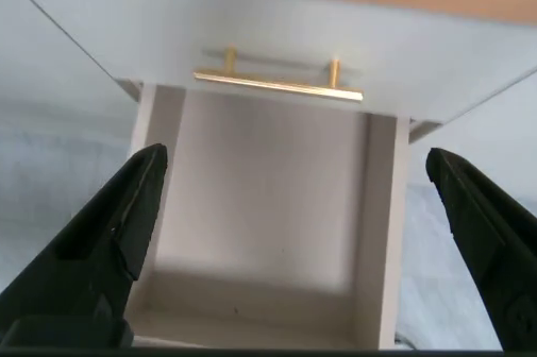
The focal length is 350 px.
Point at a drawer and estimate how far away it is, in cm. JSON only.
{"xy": [155, 23], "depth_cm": 29.6}
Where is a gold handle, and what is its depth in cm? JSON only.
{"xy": [224, 75], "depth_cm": 32.4}
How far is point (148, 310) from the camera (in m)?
0.52
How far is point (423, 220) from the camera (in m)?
0.96
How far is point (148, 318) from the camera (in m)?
0.49
